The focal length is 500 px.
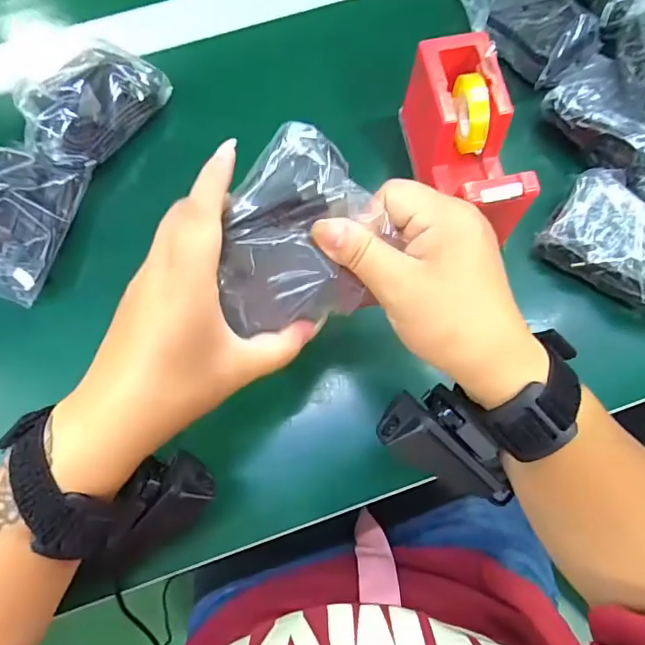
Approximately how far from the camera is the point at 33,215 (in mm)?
350

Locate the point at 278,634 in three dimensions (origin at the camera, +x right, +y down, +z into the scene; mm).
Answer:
(-23, 166, 266)

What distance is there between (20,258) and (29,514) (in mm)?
204

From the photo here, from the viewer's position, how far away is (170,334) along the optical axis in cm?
21.7

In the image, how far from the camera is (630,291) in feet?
1.112

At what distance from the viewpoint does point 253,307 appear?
25.4cm

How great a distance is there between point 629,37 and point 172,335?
401 mm

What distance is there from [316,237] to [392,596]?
29.7 cm

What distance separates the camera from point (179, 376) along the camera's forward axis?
0.223m

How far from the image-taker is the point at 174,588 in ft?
2.192

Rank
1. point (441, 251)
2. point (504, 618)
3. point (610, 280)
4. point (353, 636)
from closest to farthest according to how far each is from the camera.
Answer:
point (441, 251) → point (353, 636) → point (610, 280) → point (504, 618)

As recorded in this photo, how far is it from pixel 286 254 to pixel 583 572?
225mm

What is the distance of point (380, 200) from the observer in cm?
23.2

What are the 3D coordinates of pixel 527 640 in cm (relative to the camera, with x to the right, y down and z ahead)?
(15.3, 23.6, 37.1)

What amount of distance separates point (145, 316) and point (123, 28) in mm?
324

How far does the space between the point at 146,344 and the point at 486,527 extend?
36.7 cm

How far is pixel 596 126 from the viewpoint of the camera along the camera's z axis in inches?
14.13

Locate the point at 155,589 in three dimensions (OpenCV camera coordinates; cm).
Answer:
(-22.3, 35.7, 66.8)

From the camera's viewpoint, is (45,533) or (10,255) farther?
(10,255)

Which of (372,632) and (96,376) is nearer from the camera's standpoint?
(96,376)

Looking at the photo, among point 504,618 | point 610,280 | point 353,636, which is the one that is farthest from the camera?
point 504,618

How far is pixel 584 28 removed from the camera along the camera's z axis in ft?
1.302

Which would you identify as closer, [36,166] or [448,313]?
[448,313]
